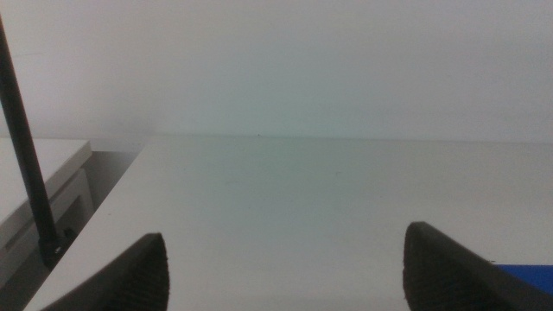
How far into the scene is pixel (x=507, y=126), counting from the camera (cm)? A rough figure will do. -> It's roughly 63 cm from the lens.
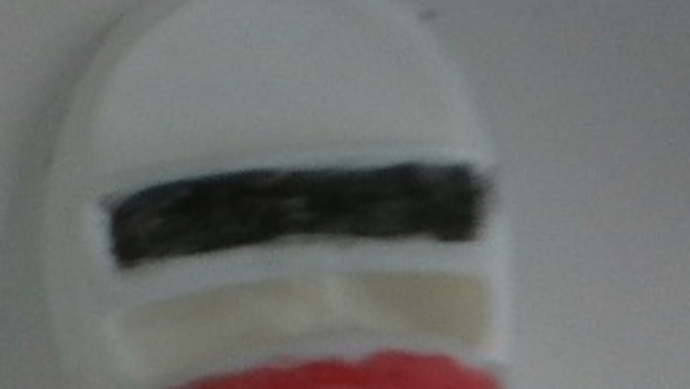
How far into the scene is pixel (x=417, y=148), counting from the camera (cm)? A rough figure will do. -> It's roughly 13 cm from the lens.
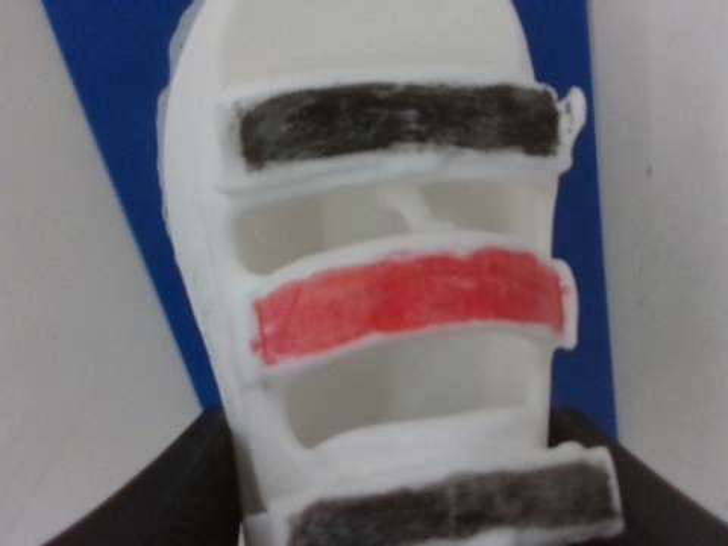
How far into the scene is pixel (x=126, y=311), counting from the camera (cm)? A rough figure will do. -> It's roughly 17 cm from the lens.
